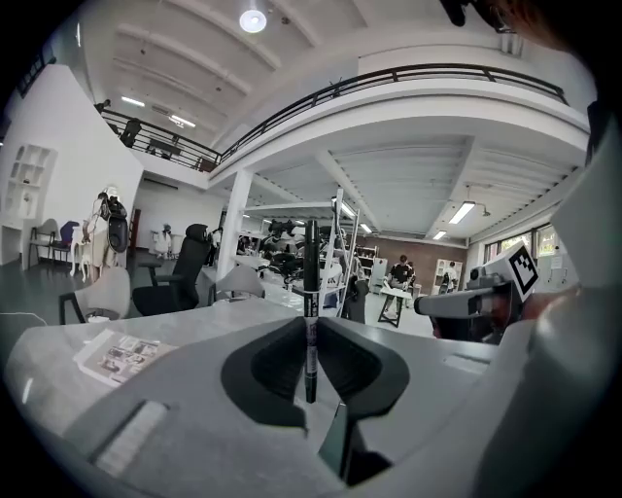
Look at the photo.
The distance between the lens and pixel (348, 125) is 1.256 m.
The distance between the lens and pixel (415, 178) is 2.170 m.
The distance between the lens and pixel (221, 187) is 3.985 m.
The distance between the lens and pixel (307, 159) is 2.403 m.
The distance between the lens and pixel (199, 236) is 1.220 m.
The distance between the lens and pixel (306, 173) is 2.946 m.
